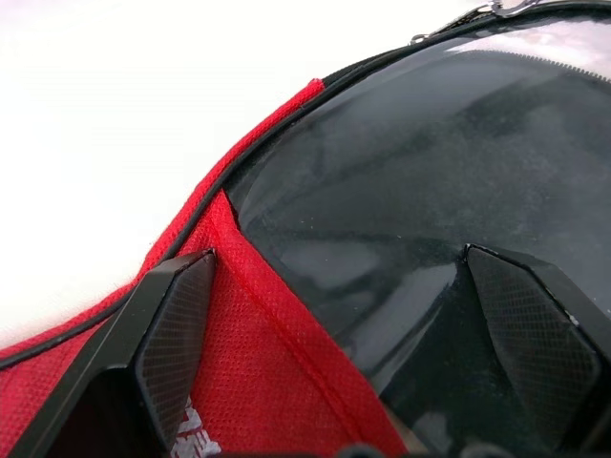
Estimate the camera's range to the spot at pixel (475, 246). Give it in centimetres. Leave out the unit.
9.6
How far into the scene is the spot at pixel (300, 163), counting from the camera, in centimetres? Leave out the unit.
11.4
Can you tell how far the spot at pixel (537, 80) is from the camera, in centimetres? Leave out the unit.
12.7
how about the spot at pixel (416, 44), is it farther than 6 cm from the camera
yep
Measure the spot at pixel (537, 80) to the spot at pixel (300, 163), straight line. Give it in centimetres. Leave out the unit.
8.8
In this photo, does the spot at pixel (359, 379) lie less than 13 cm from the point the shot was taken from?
yep
